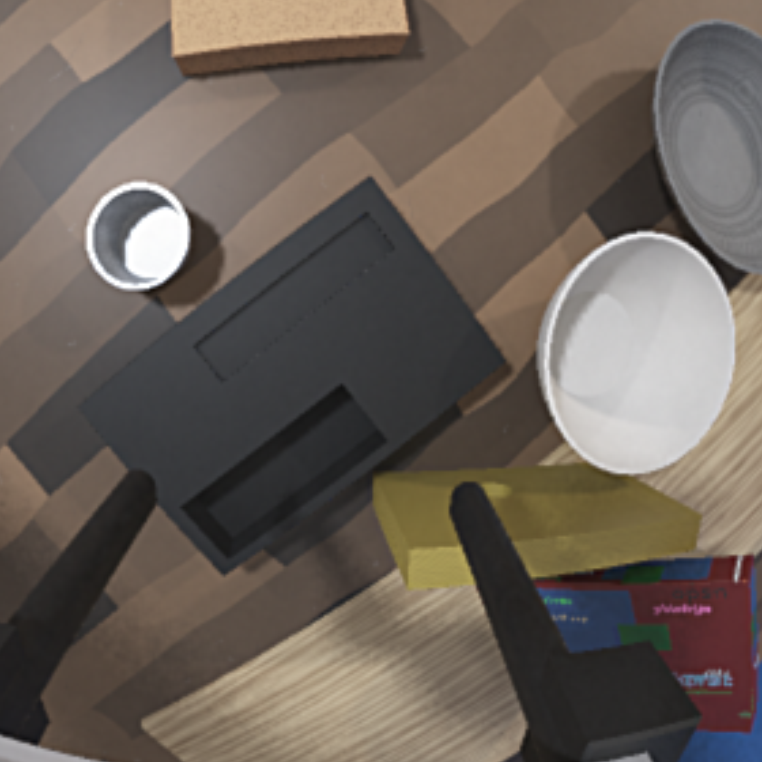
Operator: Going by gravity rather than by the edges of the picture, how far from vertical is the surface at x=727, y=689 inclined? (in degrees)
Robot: 41
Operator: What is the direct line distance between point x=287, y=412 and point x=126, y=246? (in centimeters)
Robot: 12.6
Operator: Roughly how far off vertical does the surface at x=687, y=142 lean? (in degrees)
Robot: 89
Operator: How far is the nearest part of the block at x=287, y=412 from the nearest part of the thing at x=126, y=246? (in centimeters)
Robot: 2.0
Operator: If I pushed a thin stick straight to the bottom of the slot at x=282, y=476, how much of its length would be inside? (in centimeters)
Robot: 2.9
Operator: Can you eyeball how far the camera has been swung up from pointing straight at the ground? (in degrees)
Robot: 13
